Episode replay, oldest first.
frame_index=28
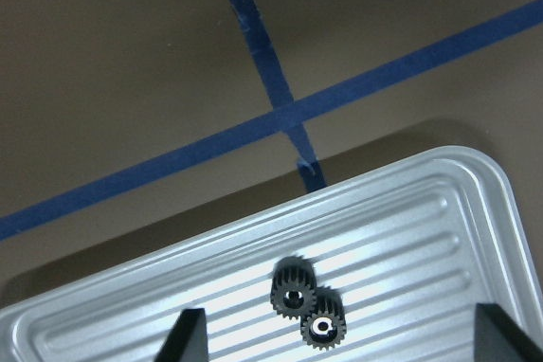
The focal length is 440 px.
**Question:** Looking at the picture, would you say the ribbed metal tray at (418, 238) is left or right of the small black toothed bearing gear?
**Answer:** right

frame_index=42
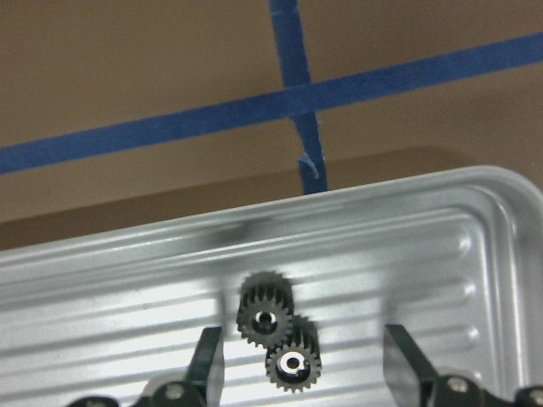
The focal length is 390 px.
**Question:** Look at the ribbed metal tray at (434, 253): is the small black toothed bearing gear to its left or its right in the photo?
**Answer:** left

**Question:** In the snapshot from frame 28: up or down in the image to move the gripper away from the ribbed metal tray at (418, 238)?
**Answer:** down

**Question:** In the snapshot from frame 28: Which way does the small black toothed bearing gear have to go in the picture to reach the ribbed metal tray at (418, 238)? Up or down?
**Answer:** up

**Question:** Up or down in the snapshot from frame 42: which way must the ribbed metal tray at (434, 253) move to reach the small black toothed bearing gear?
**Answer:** down

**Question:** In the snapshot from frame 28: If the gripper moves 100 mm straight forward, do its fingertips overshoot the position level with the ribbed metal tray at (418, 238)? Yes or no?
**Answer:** yes

